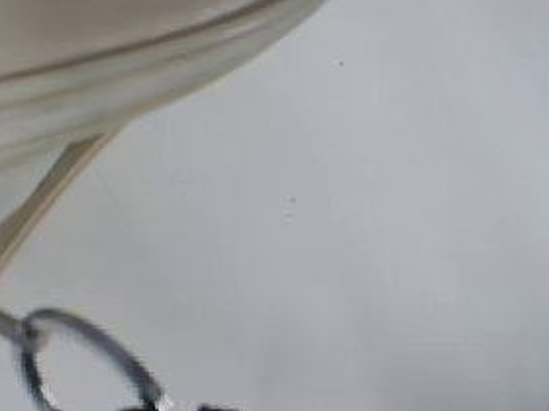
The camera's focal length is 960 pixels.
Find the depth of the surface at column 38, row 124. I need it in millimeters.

Close to 149mm.

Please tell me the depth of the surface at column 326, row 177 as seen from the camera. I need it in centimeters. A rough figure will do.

The depth is 35cm.

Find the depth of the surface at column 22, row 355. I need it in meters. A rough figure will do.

0.27m or so.

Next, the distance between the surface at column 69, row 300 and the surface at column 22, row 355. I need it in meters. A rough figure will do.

Around 0.02m.

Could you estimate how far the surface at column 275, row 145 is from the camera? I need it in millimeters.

The depth is 336mm.

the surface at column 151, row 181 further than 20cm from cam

Yes.

